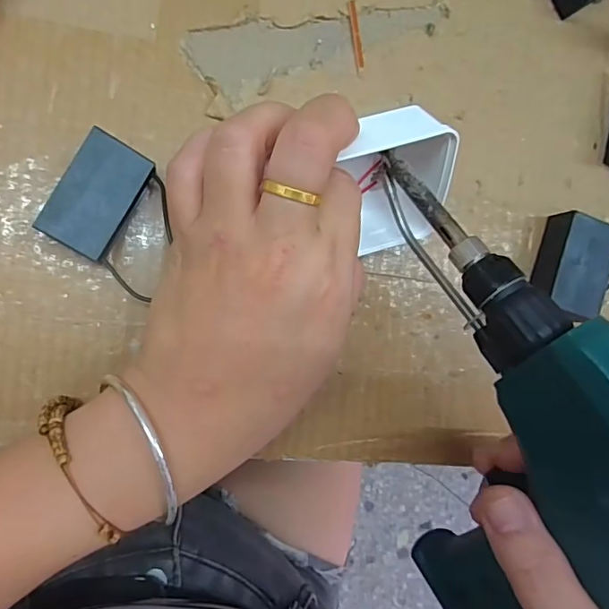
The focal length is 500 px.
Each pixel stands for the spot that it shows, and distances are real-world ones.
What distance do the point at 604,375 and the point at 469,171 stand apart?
13.5 cm

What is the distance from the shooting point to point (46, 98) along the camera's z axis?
0.658 ft

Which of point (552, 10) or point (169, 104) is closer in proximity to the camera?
point (169, 104)

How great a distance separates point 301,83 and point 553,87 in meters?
0.13

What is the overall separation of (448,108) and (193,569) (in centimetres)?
32.7

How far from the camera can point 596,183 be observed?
275mm

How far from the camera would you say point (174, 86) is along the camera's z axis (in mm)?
215

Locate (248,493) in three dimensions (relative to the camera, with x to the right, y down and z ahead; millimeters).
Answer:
(-50, 160, 413)

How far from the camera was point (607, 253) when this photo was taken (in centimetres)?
25.4

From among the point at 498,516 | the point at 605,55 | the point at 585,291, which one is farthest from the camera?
the point at 605,55

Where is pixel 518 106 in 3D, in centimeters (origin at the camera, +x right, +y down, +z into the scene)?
(10.6, -9.9, 26.3)

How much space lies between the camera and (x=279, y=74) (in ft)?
0.76

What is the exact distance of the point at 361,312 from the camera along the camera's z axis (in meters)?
0.24

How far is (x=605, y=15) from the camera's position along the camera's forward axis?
27.6 cm

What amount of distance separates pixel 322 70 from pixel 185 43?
64 mm

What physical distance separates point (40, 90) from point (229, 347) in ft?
0.46

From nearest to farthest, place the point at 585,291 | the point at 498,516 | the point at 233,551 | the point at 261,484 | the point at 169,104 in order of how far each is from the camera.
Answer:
the point at 498,516 < the point at 169,104 < the point at 585,291 < the point at 233,551 < the point at 261,484

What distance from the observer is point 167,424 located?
16.6 cm

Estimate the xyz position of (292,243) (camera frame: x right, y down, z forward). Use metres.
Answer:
(-0.005, -0.019, 0.154)

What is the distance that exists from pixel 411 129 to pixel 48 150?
149mm

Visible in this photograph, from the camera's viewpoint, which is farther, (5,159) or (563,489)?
(5,159)

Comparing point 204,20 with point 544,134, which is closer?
point 204,20

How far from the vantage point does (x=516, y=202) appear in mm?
262
